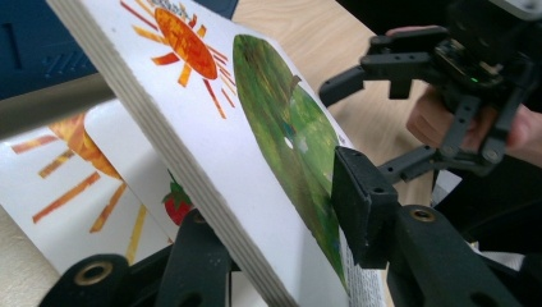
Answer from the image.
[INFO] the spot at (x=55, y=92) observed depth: 15.2 cm
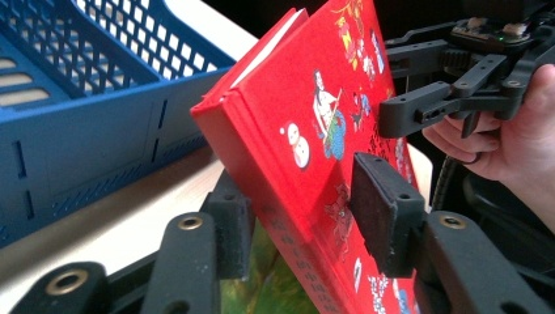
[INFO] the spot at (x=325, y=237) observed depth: 10.4 cm
